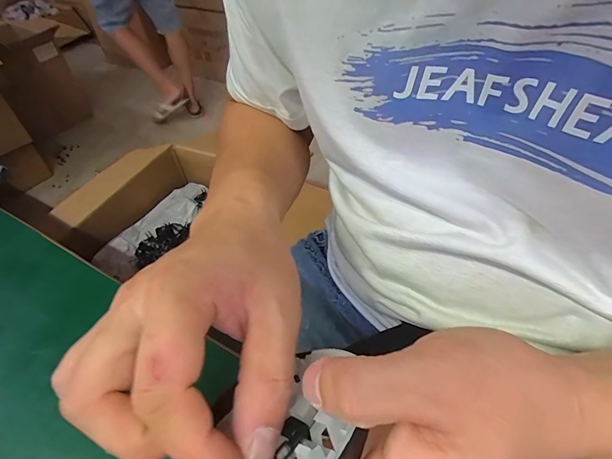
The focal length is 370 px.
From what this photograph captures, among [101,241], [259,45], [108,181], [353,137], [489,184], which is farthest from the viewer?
[108,181]

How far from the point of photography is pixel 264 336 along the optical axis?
0.171 metres

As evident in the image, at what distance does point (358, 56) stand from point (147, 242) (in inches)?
31.74

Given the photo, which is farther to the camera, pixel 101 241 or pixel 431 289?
pixel 101 241

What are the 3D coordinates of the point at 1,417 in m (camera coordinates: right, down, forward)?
(-0.213, 0.132, 0.248)

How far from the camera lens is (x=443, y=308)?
0.281 meters

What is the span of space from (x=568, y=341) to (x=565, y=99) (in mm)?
151

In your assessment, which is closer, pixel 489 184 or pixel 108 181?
pixel 489 184

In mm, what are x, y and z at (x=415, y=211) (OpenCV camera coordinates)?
(79, -13, 276)

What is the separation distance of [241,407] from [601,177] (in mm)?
205

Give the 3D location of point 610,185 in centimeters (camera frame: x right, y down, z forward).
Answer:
(15.0, -2.1, 19.2)

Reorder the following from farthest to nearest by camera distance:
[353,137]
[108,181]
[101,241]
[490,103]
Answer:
[108,181] > [101,241] > [353,137] > [490,103]

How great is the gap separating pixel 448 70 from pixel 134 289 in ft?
0.696

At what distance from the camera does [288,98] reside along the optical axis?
13.34 inches

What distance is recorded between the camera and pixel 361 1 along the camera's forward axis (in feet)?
0.760

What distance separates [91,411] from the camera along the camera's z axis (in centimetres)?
13.5

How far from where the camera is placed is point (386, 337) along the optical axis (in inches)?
12.88

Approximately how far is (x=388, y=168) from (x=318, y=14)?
0.114m

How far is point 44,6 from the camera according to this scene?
2.121m

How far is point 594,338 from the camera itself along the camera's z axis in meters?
0.242

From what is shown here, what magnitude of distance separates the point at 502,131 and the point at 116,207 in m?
0.885

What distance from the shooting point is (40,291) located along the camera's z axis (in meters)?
0.324

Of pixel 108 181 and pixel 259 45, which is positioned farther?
pixel 108 181
